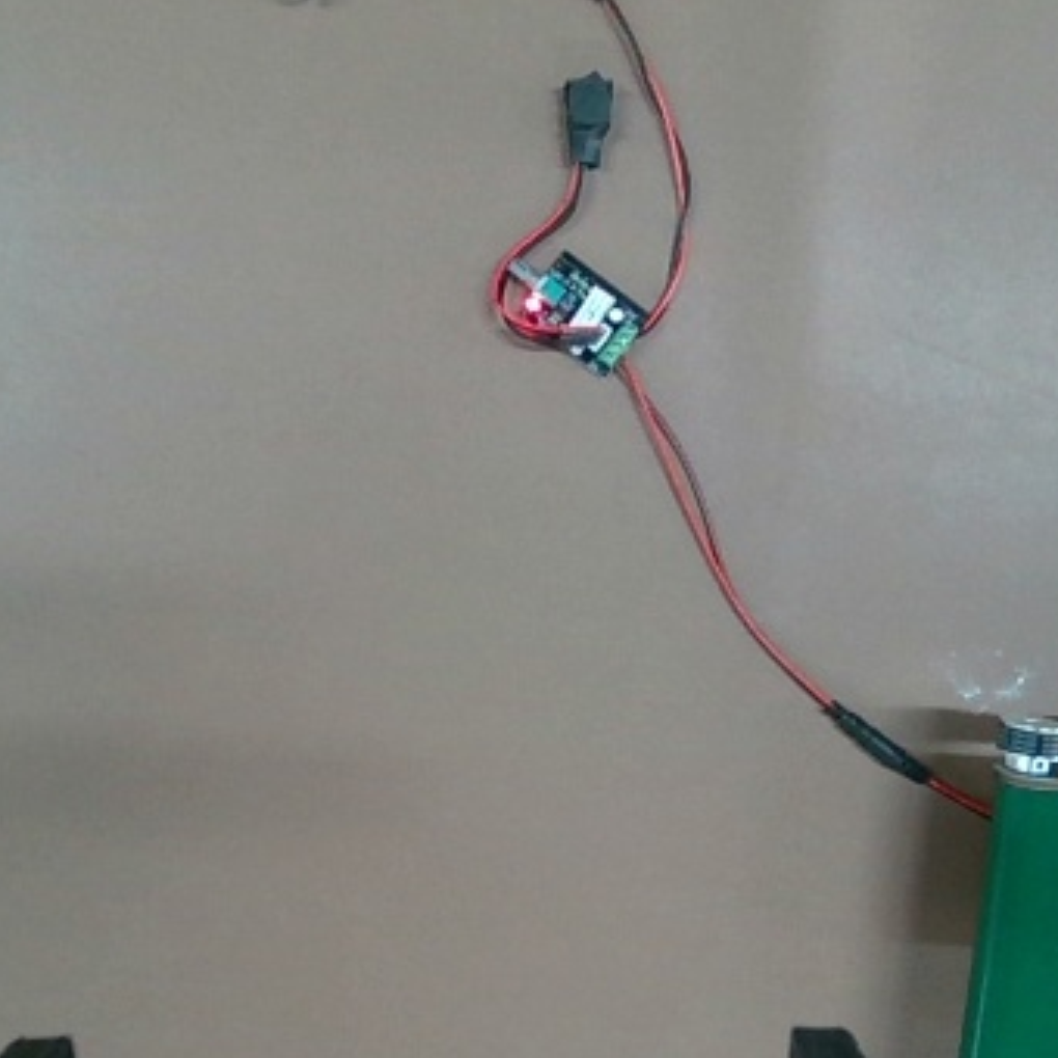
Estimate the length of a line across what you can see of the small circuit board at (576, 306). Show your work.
Actual span ≈ 4.9 cm
Edge pixels: (543, 278), (626, 348)
Span in the image = sqrt((626 - 543)^2 + (348 - 278)^2) = 109 px
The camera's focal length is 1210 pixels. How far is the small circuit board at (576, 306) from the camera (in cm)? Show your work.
Distance from the camera = focal length * actual span / span in the image = 1210 * 4.9 / 109 = 54.4 cm
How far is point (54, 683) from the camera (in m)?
0.57
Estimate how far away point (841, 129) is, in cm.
54.0
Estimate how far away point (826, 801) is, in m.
0.58
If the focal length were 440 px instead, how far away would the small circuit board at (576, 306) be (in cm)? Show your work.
Distance from the camera = focal length * actual span / span in the image = 440 * 4.9 / 109 = 19.8 cm
